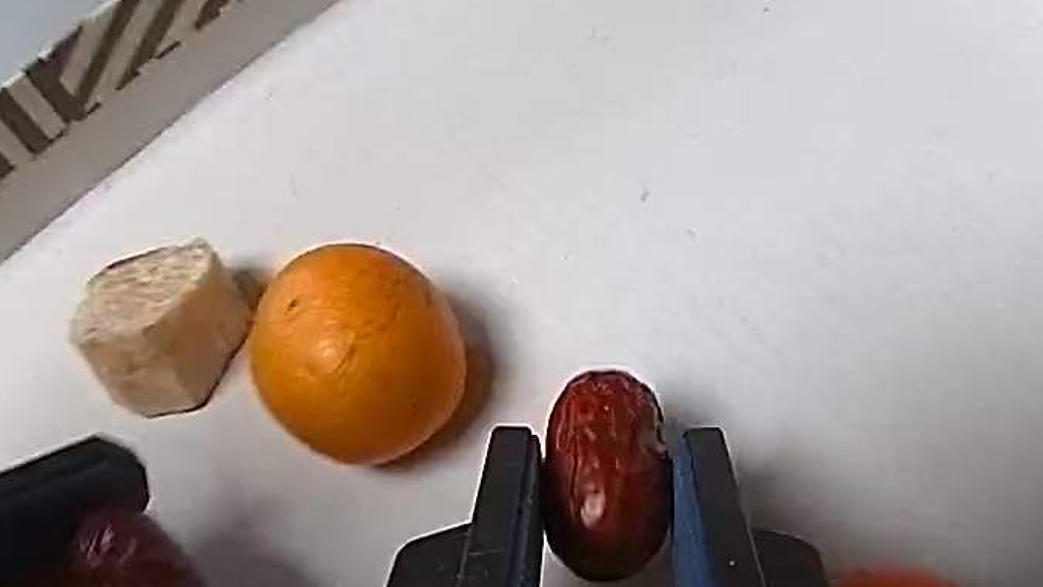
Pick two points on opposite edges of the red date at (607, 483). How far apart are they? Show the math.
Physical size ≈ 2.7 cm
Opposite edges: (607, 371), (607, 581)
Apparent size = 581 − 371 = 210 px
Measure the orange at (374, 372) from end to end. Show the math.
Physical size ≈ 3.3 cm
Opposite edges: (276, 274), (435, 433)
Apparent size = √((435 − 276)² + (433 − 274)²) = 225 px
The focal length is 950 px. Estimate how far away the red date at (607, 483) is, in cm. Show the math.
Distance = focal length × physical size / apparent size = 950 × 2.7 / 210 = 12.2 cm
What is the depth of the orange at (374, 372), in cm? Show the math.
Distance = focal length × physical size / apparent size = 950 × 3.3 / 225 = 13.9 cm
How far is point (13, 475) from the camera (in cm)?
11.0
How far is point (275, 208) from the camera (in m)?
0.18
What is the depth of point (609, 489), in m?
0.11
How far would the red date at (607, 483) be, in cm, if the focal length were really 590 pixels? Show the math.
Distance = focal length × physical size / apparent size = 590 × 2.7 / 210 = 7.6 cm
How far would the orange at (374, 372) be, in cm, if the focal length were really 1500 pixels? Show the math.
Distance = focal length × physical size / apparent size = 1500 × 3.3 / 225 = 22.0 cm
